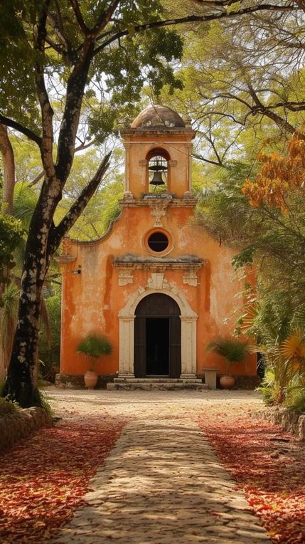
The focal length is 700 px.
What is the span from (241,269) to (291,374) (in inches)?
258

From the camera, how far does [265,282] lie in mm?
14464

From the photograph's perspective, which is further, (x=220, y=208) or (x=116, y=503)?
(x=220, y=208)

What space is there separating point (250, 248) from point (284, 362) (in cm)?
271

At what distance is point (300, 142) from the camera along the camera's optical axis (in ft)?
29.0

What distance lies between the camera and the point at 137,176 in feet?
74.6

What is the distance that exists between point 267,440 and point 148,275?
13.0 m

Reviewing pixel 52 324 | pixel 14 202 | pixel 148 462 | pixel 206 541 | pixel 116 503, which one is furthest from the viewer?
pixel 52 324

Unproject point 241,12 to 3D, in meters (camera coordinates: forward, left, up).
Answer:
(12.08, -1.55, 4.53)

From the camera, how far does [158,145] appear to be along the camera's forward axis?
22706 millimetres

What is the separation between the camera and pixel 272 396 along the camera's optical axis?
13418mm

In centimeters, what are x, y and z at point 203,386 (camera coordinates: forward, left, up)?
(2112, -155, -348)

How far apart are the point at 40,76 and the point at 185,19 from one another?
3180mm

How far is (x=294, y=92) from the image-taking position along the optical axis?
1547cm

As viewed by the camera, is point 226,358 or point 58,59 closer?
point 58,59

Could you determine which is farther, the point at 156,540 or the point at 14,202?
the point at 14,202

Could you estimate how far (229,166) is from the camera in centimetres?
1634

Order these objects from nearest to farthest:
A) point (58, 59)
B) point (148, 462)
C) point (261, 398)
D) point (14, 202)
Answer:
point (148, 462) → point (58, 59) → point (261, 398) → point (14, 202)

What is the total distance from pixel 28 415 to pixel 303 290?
5568 millimetres

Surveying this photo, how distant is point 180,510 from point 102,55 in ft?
35.1

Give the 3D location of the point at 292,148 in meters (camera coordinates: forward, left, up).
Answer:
(8.83, -1.78, 1.57)

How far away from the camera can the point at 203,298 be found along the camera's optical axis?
22409 millimetres

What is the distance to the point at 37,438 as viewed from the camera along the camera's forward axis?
942cm
